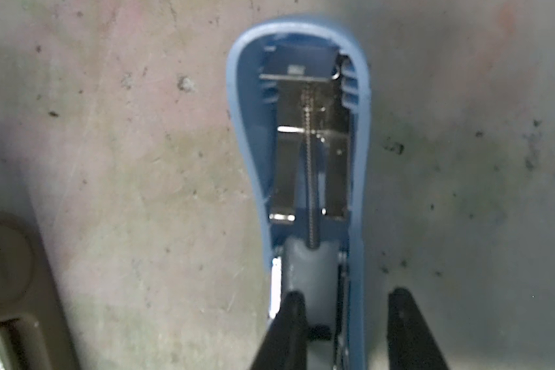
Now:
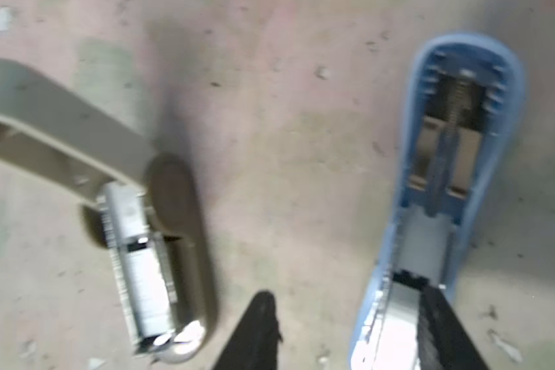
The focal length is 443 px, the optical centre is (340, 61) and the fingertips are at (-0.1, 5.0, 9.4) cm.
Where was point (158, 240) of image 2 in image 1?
out of view
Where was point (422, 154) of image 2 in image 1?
[285, 176]
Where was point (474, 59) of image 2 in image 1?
[317, 50]
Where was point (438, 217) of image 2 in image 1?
[322, 247]
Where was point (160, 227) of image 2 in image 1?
out of view
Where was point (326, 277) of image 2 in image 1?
[215, 333]
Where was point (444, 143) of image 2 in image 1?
[307, 156]
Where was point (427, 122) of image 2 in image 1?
[283, 134]
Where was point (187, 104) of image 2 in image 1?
[21, 142]
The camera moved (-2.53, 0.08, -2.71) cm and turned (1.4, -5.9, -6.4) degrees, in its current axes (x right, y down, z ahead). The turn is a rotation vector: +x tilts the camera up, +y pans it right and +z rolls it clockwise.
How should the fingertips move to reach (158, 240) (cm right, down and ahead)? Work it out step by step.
Match in image 1: out of view, so can't triangulate
Depth ≈ 14.7 cm
Right of the camera ≈ -6.1 cm
Down from the camera ≈ 5.6 cm
From the fingertips = (right, down, depth) − fingertips = (-6.1, 5.6, 14.7) − (-0.1, 5.0, 9.4) = (-6.0, 0.6, 5.3) cm
Between the fingers? no
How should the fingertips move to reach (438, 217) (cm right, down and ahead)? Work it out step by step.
Match in image 1: (322, 247)
Lens distortion: small
Without the rotation = (322, 247) rotated by (-1.4, 5.9, 6.4) degrees = (346, 259)
Parallax in x = 346 − 438 = -92 px
Pixels from centre = 346 − 340 = 6 px
Depth = (focal length × move right − pixels from centre × move ahead) ÷ parallax = (443 × (-2.53) − 6 × (-2.71)) ÷ (-92) = (-1120.79 − (-16.26)) ÷ (-92) = -1104.53 ÷ (-92) = 12.0 cm
Right of the camera ≈ 2.6 cm
Down from the camera ≈ 4.0 cm
From the fingertips = (right, down, depth) − fingertips = (2.6, 4.0, 12.0) − (-0.1, 5.0, 9.4) = (2.7, -1.0, 2.6) cm
Between the fingers? no
